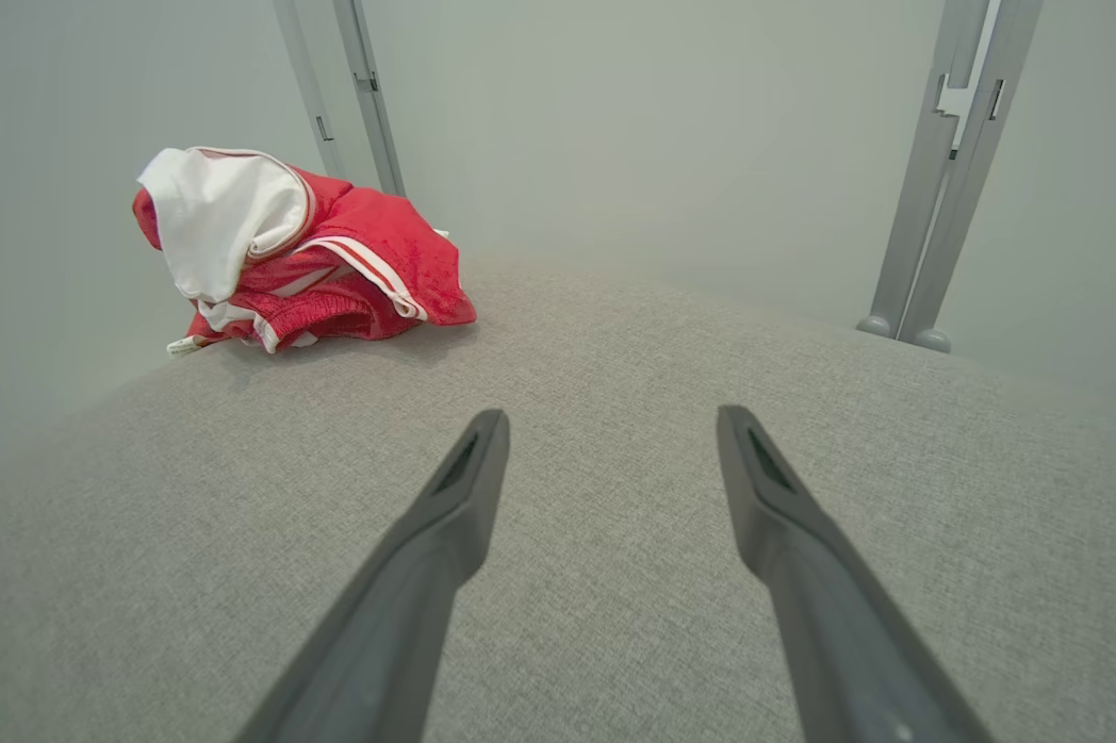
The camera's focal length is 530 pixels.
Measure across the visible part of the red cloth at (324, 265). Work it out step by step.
True span ≈ 12.4 cm
Opposite edges: (314, 173), (333, 336)
Span in pixels = √((333 - 314)² + (336 - 173)²) = 164 px
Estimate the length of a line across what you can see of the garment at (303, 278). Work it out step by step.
True span ≈ 12.4 cm
Opposite edges: (302, 345), (306, 171)
Span in pixels = √((306 - 302)² + (345 - 171)²) = 174 px
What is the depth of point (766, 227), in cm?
67.8
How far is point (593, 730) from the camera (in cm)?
16.5
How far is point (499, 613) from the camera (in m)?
0.200
